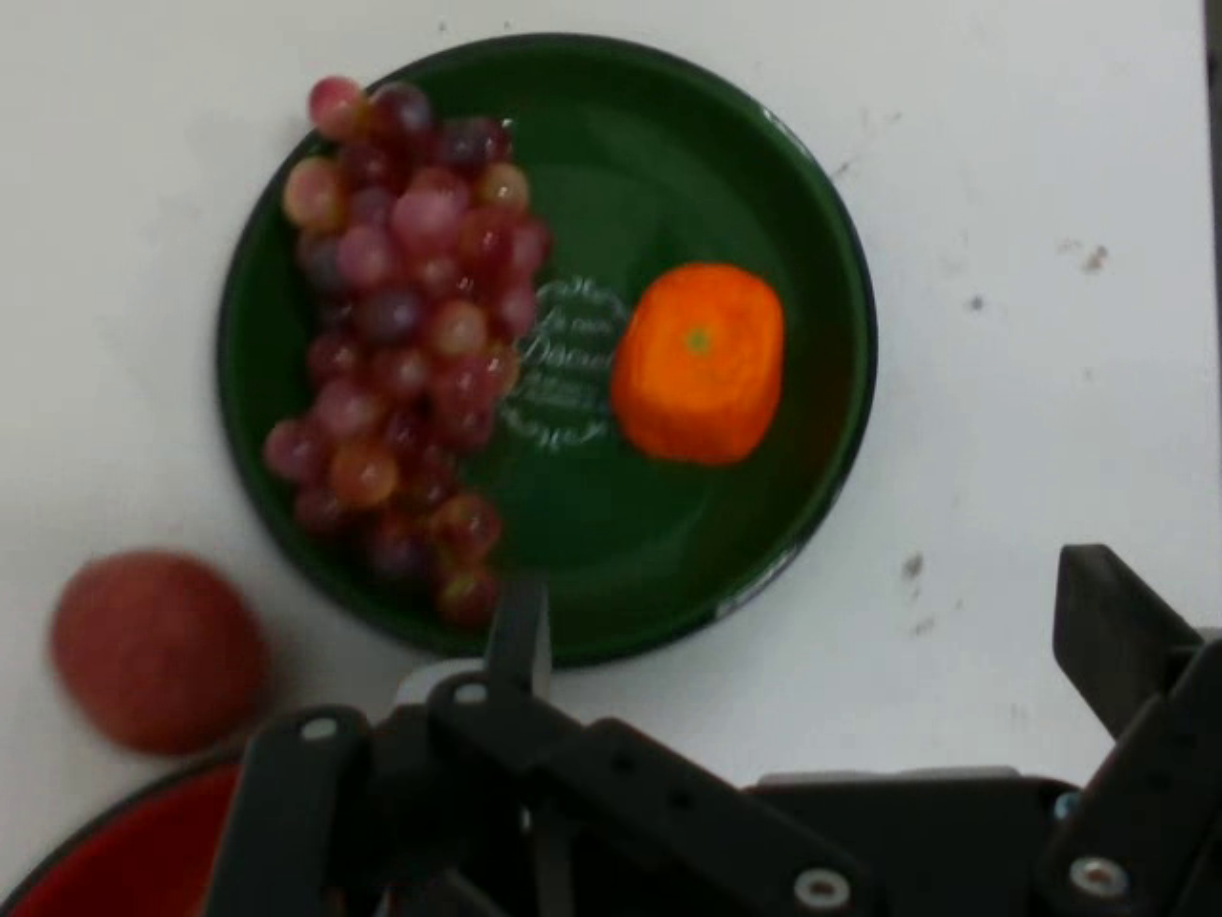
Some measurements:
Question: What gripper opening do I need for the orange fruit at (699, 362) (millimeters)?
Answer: ~53 millimeters

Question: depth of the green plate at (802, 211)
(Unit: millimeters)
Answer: ~404 millimeters

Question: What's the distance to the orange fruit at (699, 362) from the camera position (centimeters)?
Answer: ~35.7 centimeters

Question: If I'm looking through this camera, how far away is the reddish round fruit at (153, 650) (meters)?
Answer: ~0.336 meters

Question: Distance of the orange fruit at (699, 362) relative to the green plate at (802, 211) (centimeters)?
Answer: ~8.3 centimeters

